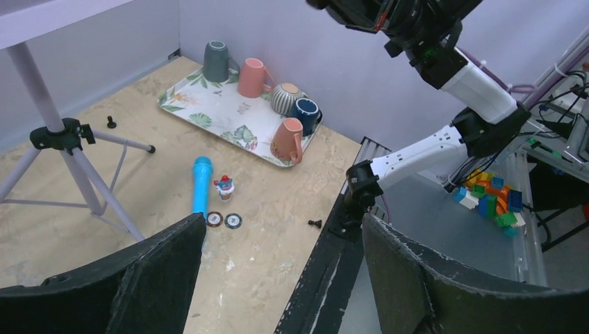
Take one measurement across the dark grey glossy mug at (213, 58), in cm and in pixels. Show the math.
True size ≈ 11.7 cm
Endpoints: (206, 46), (226, 79)
Size in the image = √((226 − 206)² + (79 − 46)²) = 39 px
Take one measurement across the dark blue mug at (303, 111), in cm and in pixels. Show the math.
True size ≈ 10.0 cm
Endpoints: (296, 101), (315, 128)
Size in the image = √((315 − 296)² + (128 − 101)²) = 33 px
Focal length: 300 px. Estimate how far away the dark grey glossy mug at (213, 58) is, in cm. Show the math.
Depth = focal length × true size ÷ size in the image = 300 × 11.7 ÷ 39 = 90.0 cm
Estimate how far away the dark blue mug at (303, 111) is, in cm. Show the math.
Depth = focal length × true size ÷ size in the image = 300 × 10.0 ÷ 33 = 90.9 cm
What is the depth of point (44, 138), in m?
0.406
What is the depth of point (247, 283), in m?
0.600
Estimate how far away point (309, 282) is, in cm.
63.0
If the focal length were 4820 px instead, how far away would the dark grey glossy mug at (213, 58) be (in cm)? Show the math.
Depth = focal length × true size ÷ size in the image = 4820 × 11.7 ÷ 39 = 1446.0 cm
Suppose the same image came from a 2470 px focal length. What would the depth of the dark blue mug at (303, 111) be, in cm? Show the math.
Depth = focal length × true size ÷ size in the image = 2470 × 10.0 ÷ 33 = 748.5 cm
